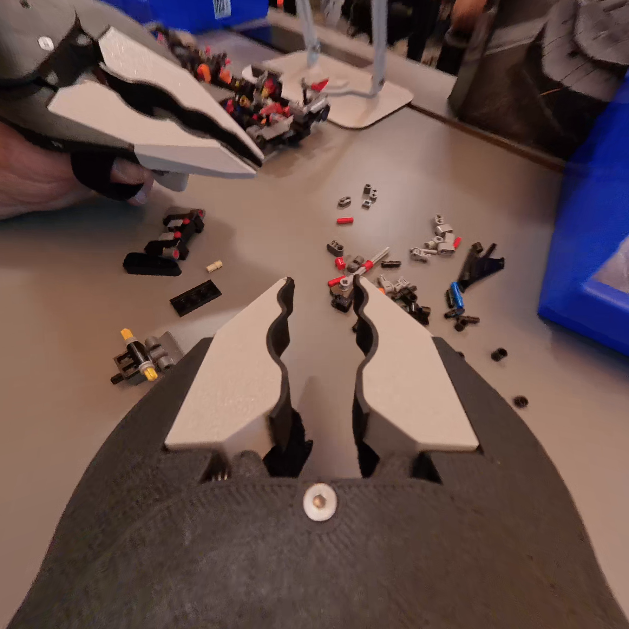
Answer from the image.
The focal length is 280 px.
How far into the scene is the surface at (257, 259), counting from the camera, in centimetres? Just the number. 23.5
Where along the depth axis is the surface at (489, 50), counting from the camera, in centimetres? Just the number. 32.3
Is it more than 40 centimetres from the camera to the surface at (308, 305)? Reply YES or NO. NO
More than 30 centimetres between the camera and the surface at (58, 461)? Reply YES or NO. NO
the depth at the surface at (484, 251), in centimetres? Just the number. 25.5
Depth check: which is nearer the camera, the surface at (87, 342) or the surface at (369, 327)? surface at (369, 327)
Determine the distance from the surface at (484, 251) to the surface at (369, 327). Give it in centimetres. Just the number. 21.8
